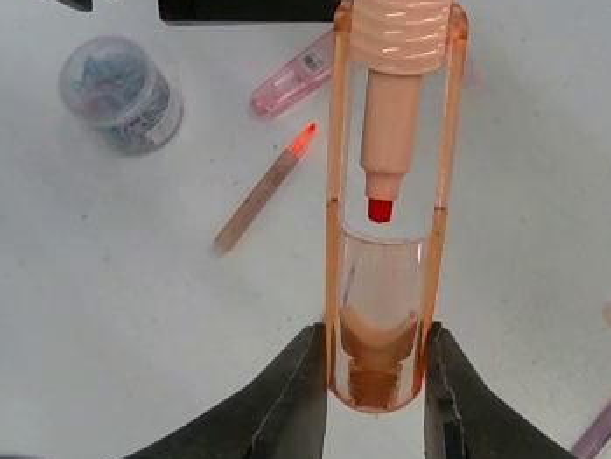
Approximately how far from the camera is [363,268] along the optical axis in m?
0.135

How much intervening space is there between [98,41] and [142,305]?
0.167 meters

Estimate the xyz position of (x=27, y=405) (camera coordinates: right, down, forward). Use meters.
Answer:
(-0.172, 0.111, 0.450)

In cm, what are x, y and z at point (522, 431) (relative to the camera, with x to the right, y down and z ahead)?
(2.8, 2.6, 8.5)

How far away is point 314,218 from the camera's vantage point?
44.8 centimetres

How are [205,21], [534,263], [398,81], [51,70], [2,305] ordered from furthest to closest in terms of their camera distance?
[51,70]
[2,305]
[534,263]
[205,21]
[398,81]

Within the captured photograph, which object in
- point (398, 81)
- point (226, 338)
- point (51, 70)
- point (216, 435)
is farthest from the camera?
point (51, 70)

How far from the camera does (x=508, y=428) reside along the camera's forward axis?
0.087 meters

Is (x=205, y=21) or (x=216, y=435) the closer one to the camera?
(x=216, y=435)

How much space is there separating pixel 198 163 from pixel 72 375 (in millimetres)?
157

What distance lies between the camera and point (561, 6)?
45.7 cm

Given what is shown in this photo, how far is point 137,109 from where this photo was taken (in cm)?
44.4

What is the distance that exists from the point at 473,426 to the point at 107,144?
1.454ft

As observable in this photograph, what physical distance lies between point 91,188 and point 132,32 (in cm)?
11.9

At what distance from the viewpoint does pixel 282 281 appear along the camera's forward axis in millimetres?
439

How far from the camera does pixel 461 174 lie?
0.435 meters

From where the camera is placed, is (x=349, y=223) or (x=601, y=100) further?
(x=601, y=100)

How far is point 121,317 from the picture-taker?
0.455m

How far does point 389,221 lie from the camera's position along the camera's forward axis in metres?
0.134

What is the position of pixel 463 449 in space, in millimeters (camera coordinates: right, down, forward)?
(19, 27, 80)

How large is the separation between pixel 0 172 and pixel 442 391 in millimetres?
466

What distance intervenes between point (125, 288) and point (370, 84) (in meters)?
0.359

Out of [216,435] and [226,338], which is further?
[226,338]
